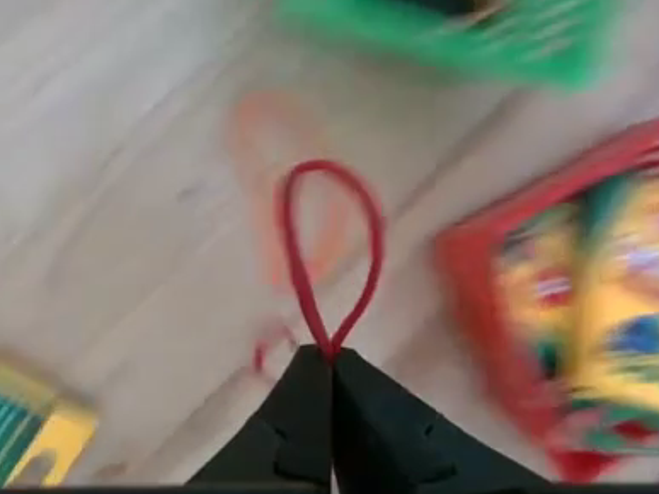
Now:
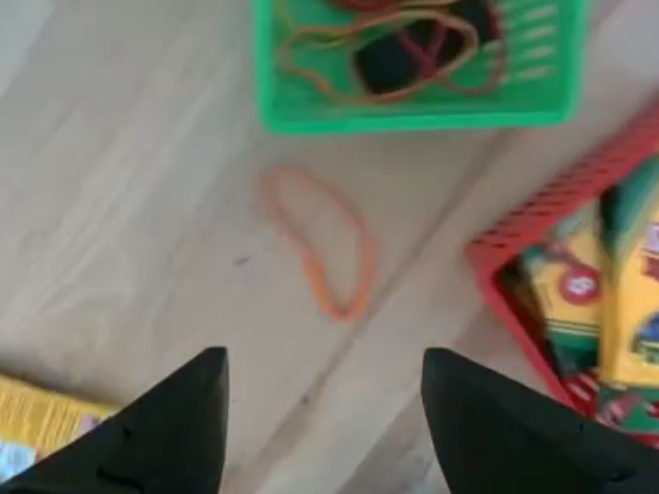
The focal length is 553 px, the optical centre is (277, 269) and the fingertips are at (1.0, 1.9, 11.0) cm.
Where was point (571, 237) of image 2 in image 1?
[544, 238]
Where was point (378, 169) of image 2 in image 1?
[368, 122]
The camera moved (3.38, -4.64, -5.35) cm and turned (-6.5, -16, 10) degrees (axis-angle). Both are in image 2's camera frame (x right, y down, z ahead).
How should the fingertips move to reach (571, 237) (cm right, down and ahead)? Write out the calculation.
Same point in image 1: (544, 238)
Lens distortion: small
With the camera's turn undone = (544, 238) rotated by (6.5, 16, -10) degrees = (760, 89)
Parallax in x = 760 - 571 = 189 px
Pixels from centre = 760 - 277 = 483 px
Depth = (focal length * move right - pixels from centre * move ahead) / parallax = (553 * 3.38 - 483 * (-5.35)) / 189 = (1869.14 - (-2584.05)) / 189 = 4453.19 / 189 = 23.6 cm
Right of the camera = (x - centre x) * depth / focal length = (571 - 277) * 23.6 / 553 = 12.5 cm
Down from the camera = (y - centre y) * depth / focal length = (237 - 269) * 23.6 / 553 = -1.4 cm
From the fingertips = (right, down, depth) - fingertips = (12.5, -1.4, 23.6) - (1.0, 1.9, 11.0) = (11.5, -3.3, 12.6) cm
Between the fingers? no
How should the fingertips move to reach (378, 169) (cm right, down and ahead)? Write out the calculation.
Same point in image 1: (368, 122)
Lens distortion: small
With the camera's turn undone = (368, 122) rotated by (6.5, 16, -10) degrees = (508, 6)
Parallax in y = 6 - 169 = -163 px
Pixels from centre = 6 - 269 = -263 px
Depth = (focal length * move down - pixels from centre * move ahead) / parallax = (553 * (-4.64) - (-263) * (-5.35)) / (-163) = (-2565.92 - 1407.05) / (-163) = -3972.97 / (-163) = 24.4 cm
Right of the camera = (x - centre x) * depth / focal length = (378 - 277) * 24.4 / 553 = 4.5 cm
Down from the camera = (y - centre y) * depth / focal length = (169 - 269) * 24.4 / 553 = -4.4 cm
From the fingertips = (right, down, depth) - fingertips = (4.5, -4.4, 24.4) - (1.0, 1.9, 11.0) = (3.5, -6.3, 13.4) cm
Between the fingers? no
